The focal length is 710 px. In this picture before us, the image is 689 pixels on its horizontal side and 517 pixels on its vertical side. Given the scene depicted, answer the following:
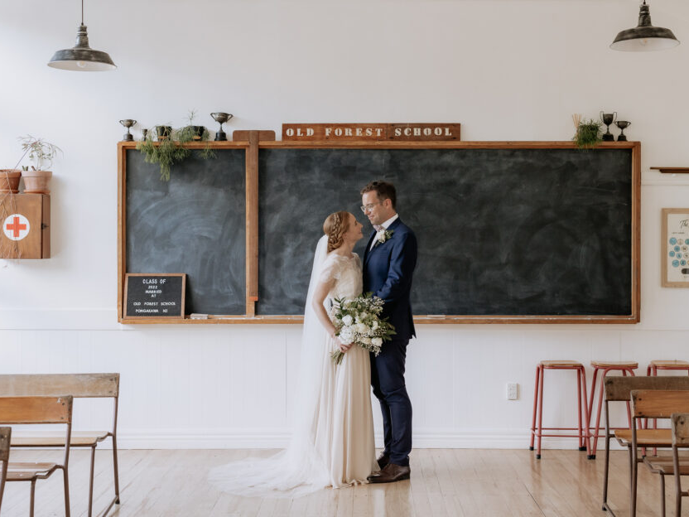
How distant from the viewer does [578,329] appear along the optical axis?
17.7 feet

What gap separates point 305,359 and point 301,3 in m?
2.72

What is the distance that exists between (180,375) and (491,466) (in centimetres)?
239

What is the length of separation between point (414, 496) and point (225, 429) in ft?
5.85

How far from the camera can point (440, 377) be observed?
5414 millimetres

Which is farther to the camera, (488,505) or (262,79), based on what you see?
(262,79)

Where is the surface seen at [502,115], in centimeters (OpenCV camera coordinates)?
(120, -108, 539)

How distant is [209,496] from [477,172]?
2967 mm

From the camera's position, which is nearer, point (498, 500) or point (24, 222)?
point (498, 500)

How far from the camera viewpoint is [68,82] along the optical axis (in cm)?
548

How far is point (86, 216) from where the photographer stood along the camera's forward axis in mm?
5481

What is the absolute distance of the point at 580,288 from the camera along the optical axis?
211 inches

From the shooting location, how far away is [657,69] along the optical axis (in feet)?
17.6

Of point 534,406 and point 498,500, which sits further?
point 534,406

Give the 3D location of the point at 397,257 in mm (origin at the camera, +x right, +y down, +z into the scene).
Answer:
(326, -8, 4421)

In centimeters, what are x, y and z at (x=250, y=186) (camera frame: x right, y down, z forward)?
(-71, -55, 539)

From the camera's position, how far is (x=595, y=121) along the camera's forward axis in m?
5.38

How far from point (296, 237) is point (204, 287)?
0.79 meters

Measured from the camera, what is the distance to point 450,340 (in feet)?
17.8

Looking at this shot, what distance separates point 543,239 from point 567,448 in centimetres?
159

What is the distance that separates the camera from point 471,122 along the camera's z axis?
5.40 metres
